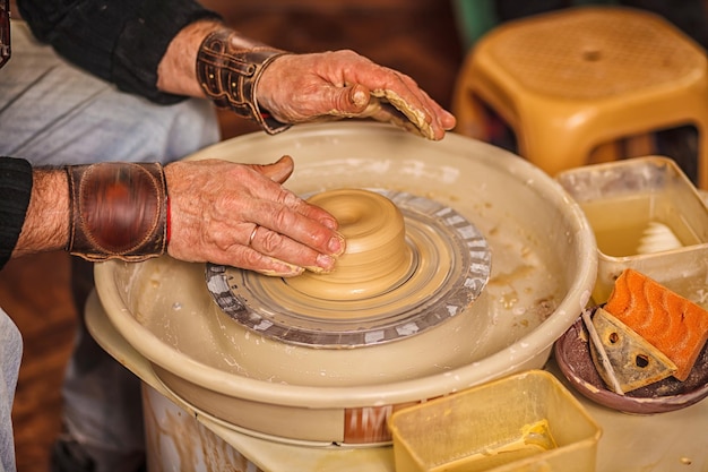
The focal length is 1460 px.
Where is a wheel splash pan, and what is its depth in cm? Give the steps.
Location: (404, 370)
Opposite edges: (146, 357), (587, 224)
Size in pixels = √((587 - 146)² + (357 - 224)²) = 461 px
Actual size ≈ 48.2 cm
Distance = focal length × actual size / size in pixels = 1460 × 48.2 / 461 = 152.7 cm
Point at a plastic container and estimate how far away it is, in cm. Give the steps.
Location: (631, 219)
Opposite edges: (588, 165), (707, 302)
Size in pixels = √((707 - 588)² + (302 - 165)²) = 181 px
Actual size ≈ 20.6 cm
Distance = focal length × actual size / size in pixels = 1460 × 20.6 / 181 = 166.2 cm
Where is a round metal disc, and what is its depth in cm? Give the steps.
Location: (378, 311)
Opposite edges: (235, 320), (489, 257)
Size in pixels = √((489 - 235)² + (320 - 257)²) = 262 px
Actual size ≈ 26.7 cm
Distance = focal length × actual size / size in pixels = 1460 × 26.7 / 262 = 148.8 cm
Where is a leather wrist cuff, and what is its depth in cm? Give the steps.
Location: (118, 211)
Opposite edges: (69, 196), (166, 225)
Size in pixels = √((166 - 69)² + (225 - 196)²) = 101 px
Actual size ≈ 10.1 cm
Distance = focal length × actual size / size in pixels = 1460 × 10.1 / 101 = 146.0 cm
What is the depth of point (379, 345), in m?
1.450
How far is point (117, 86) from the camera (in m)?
1.764
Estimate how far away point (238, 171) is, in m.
1.484
